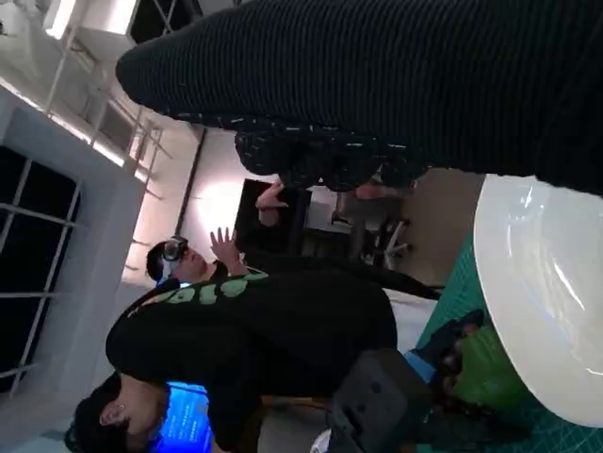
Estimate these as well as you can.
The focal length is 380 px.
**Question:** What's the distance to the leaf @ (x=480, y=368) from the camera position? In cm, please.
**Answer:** 33

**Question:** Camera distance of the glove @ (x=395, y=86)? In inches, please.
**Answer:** 3

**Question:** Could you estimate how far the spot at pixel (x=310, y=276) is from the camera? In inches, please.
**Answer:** 32

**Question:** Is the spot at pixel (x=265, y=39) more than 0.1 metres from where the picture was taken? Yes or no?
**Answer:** no

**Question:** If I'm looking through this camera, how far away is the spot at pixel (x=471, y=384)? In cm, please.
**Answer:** 32

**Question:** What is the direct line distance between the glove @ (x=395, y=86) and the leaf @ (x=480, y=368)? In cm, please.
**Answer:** 33

